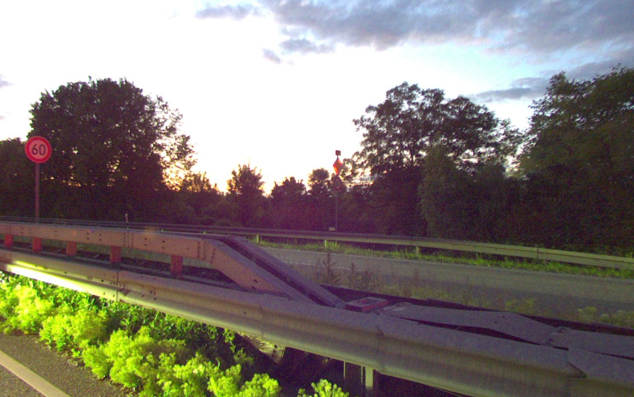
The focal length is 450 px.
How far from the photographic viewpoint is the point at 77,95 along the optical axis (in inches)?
1393

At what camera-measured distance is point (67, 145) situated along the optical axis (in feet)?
113

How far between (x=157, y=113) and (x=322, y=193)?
14706 mm

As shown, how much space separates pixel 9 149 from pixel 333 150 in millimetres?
44932

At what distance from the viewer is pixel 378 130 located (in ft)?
120

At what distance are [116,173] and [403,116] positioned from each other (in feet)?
70.3

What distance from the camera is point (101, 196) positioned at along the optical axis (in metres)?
37.1

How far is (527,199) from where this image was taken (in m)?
17.8

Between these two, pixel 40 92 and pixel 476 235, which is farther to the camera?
pixel 40 92

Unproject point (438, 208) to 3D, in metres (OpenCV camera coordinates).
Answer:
(5.14, 0.39, 19.55)

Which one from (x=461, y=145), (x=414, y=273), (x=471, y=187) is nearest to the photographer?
(x=414, y=273)

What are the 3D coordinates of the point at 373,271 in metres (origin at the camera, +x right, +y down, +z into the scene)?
(1.47, 1.85, 11.93)

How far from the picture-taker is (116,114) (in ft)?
112

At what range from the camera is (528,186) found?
60.6ft

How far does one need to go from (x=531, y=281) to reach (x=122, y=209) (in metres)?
30.4

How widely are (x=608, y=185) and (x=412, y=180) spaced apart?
16278mm

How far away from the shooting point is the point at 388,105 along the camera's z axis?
3315 cm

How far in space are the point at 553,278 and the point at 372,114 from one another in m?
25.3

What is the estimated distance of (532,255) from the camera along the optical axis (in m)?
13.8

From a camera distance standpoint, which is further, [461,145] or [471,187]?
[461,145]

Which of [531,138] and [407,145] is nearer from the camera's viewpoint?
[531,138]

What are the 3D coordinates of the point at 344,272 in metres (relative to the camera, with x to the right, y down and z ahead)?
(0.69, 1.82, 11.53)

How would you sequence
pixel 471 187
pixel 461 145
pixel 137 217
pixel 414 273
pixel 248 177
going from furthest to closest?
pixel 248 177
pixel 137 217
pixel 461 145
pixel 471 187
pixel 414 273
